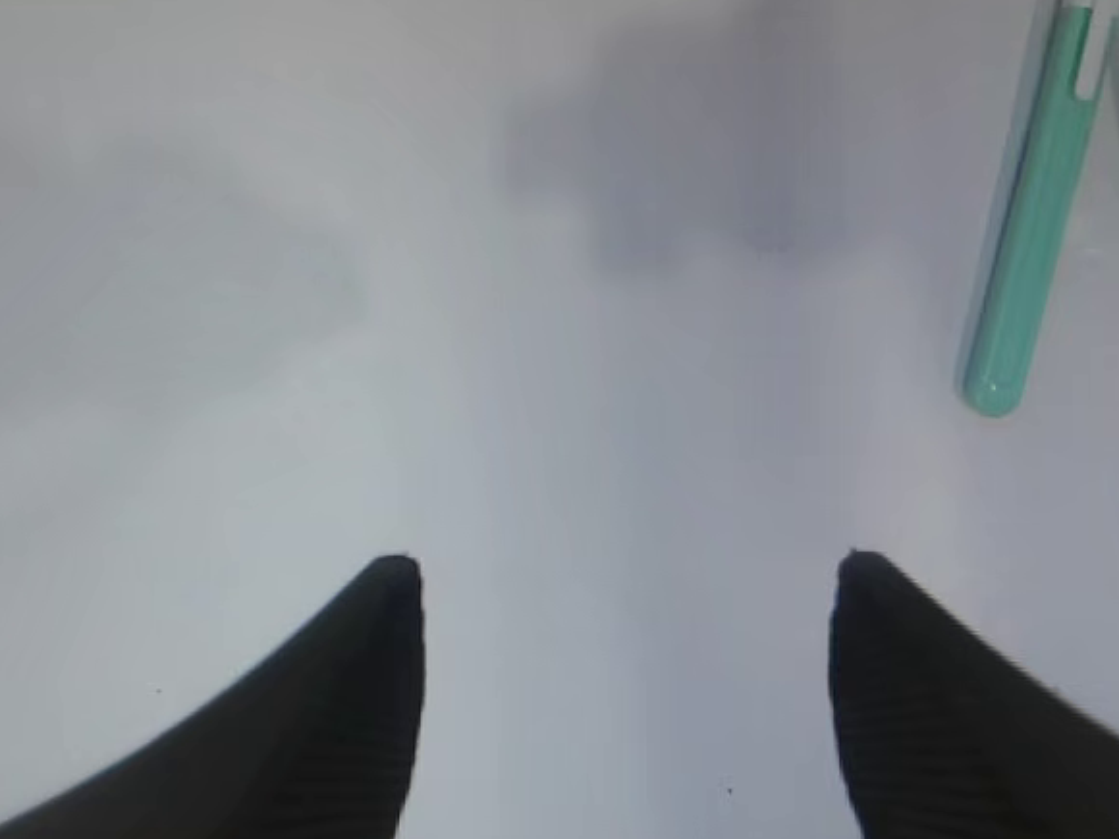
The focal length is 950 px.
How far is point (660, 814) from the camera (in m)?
0.277
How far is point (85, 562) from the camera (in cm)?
24.9
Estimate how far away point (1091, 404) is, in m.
0.286
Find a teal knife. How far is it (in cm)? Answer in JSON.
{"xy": [1035, 193], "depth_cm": 26.9}
